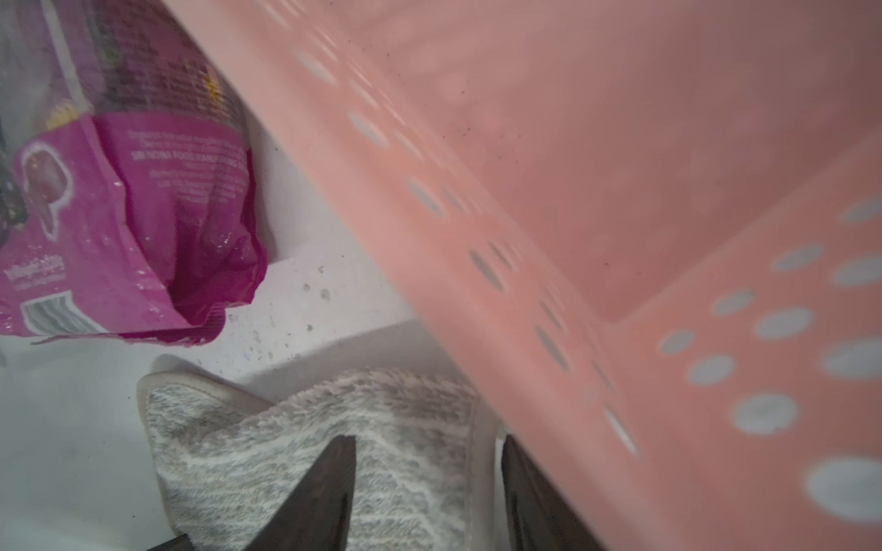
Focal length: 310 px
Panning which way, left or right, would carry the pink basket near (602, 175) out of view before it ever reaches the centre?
left
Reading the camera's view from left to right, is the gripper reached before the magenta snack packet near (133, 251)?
no
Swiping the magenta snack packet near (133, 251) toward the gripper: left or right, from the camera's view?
right
